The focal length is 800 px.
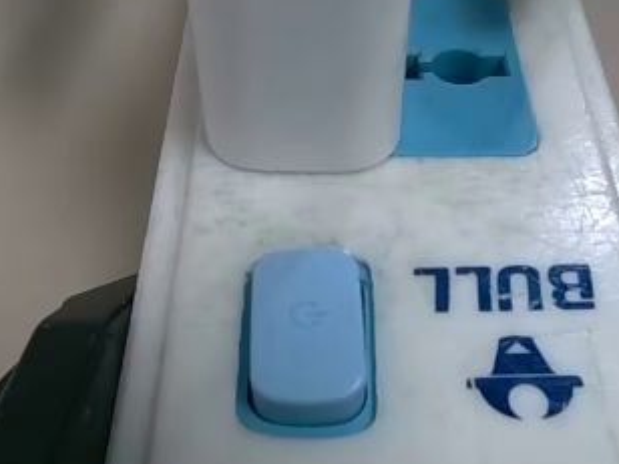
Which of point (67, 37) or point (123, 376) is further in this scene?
point (67, 37)

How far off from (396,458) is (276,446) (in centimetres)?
1.1

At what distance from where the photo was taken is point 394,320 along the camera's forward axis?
0.078 m

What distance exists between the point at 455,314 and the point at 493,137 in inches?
1.01

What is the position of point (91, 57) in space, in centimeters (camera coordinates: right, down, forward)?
(-4.3, -3.4, 15.5)

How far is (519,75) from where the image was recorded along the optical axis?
10.1 cm

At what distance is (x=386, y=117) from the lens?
0.088 metres

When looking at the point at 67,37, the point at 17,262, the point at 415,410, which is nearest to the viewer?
the point at 415,410

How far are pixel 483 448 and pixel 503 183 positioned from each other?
32 millimetres

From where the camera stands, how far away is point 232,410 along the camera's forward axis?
0.072m

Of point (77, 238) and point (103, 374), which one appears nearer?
point (103, 374)

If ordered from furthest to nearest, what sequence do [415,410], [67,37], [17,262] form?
[67,37] → [17,262] → [415,410]

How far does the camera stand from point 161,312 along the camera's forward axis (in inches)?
3.15

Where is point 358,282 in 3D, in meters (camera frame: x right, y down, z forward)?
(0.005, 0.005, 0.077)

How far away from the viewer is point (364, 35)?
7.9 cm

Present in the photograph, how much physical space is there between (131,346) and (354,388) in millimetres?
24

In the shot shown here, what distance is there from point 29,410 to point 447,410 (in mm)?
37

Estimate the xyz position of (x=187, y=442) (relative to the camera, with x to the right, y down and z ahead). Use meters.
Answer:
(-0.011, 0.019, 0.070)

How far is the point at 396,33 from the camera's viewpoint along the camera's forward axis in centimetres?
8.1

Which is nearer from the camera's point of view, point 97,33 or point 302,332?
point 302,332

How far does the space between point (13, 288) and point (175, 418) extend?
0.198ft

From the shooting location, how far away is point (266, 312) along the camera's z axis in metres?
0.075

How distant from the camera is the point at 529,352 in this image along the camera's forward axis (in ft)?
0.248
